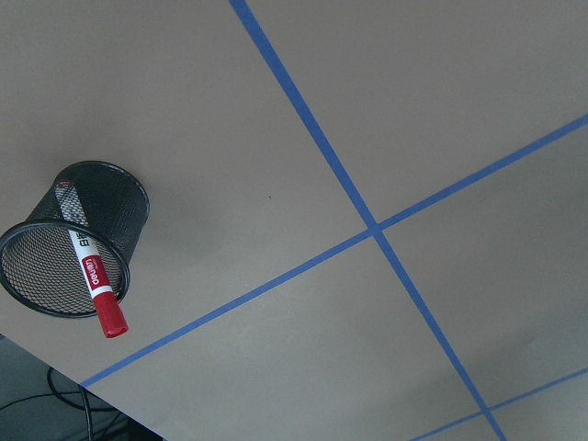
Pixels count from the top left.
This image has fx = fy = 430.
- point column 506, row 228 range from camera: 17.7 in.
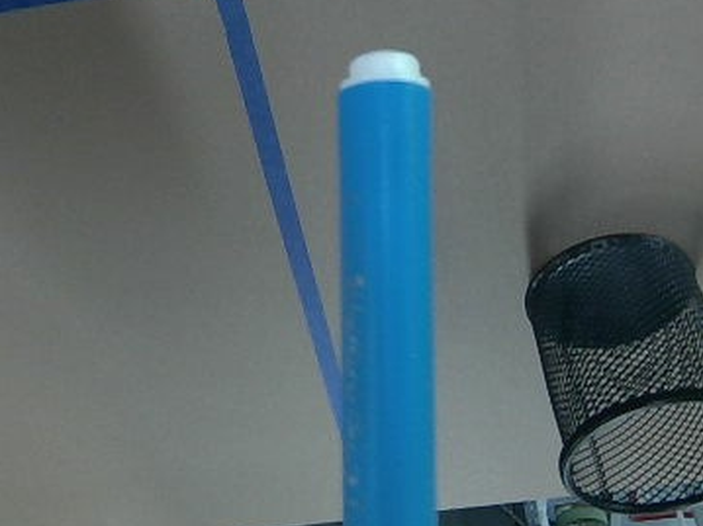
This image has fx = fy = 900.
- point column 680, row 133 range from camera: 15.4 in.
